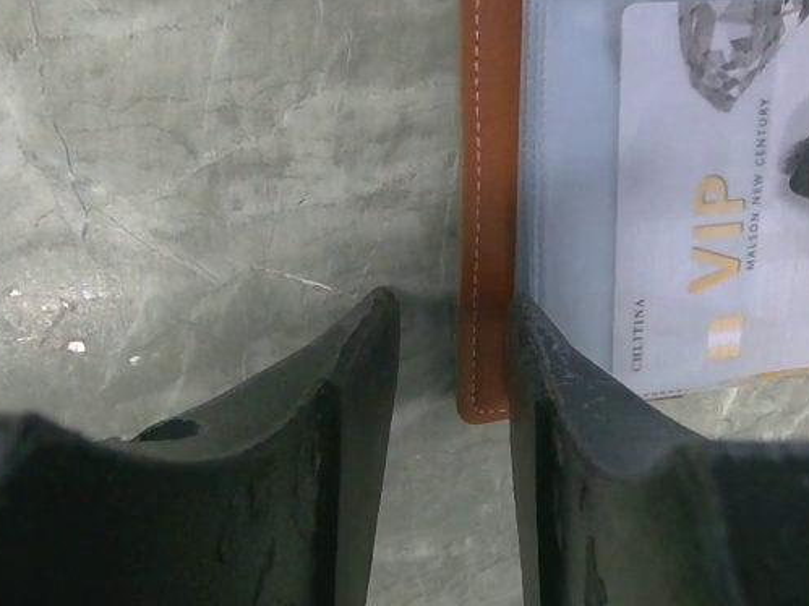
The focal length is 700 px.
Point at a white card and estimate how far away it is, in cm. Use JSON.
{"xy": [736, 67], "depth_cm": 14.5}
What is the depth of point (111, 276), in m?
0.137
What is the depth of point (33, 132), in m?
0.127
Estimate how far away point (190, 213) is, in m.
0.138
